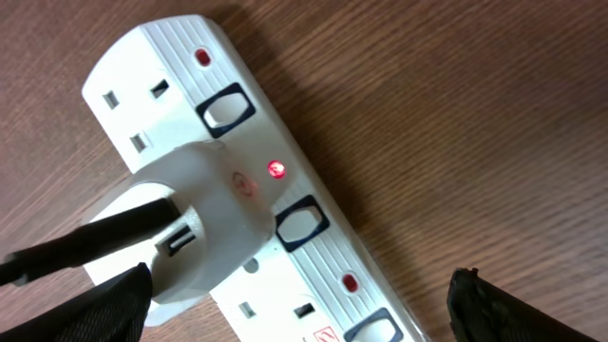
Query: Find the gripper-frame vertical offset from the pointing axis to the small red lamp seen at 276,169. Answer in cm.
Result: Up by 2.0 centimetres
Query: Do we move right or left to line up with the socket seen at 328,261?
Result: Right
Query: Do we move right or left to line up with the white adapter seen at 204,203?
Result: Left
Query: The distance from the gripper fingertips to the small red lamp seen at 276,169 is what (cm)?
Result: 4.6 centimetres
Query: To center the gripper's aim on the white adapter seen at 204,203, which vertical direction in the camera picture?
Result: Up
